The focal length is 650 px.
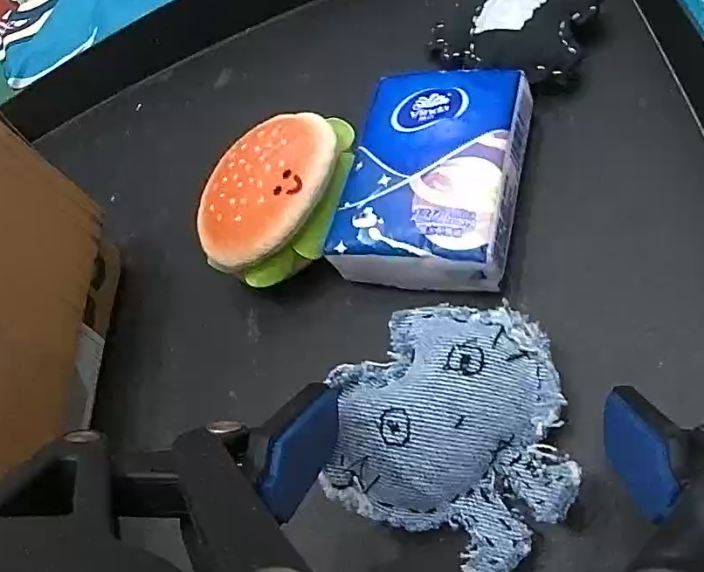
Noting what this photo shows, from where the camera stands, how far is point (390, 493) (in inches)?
5.83

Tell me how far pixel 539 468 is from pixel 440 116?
4.17 inches

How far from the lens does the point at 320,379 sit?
188 mm

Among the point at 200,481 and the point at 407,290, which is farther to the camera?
the point at 407,290

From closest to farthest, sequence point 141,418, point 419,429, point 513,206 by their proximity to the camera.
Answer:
point 419,429 → point 513,206 → point 141,418

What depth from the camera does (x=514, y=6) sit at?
20.4cm

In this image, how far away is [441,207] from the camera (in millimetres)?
173

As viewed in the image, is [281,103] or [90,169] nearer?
[281,103]

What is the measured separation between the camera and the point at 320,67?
26.2cm

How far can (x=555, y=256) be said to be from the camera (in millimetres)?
176

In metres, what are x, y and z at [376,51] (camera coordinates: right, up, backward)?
(0.008, 0.095, -0.252)

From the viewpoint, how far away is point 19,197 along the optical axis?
19.2cm

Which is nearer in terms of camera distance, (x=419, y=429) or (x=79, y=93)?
(x=419, y=429)

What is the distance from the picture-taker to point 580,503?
0.464ft

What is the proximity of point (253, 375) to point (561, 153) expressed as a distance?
0.117 metres

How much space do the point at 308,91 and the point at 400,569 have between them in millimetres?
185

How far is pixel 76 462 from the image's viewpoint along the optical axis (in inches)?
3.43

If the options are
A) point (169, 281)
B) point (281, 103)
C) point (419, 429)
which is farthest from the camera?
point (281, 103)

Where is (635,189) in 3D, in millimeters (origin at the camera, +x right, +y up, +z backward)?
(81, 27, -174)

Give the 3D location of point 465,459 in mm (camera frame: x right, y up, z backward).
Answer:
(25, -40, -143)

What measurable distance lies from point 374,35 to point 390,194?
0.108 m

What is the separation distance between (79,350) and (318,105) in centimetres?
12.9

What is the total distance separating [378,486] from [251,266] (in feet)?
0.254
